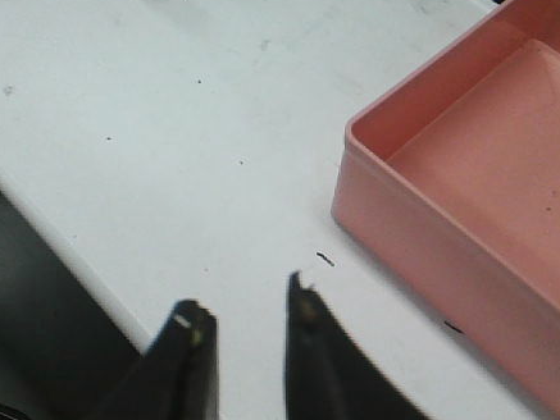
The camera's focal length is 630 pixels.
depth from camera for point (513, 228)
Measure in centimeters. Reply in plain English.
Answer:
Its depth is about 49.4 cm.
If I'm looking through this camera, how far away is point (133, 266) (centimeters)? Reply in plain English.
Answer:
It's about 43.7 cm away.
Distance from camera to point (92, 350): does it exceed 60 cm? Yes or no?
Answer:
Yes
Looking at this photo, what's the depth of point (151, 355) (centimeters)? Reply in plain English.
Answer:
I'd estimate 9.1 cm.
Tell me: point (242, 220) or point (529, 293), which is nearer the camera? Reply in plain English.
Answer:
Point (529, 293), it seems.
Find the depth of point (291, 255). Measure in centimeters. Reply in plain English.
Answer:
Depth: 46.0 cm.
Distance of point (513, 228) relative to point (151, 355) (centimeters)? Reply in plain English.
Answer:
Approximately 44.7 cm.
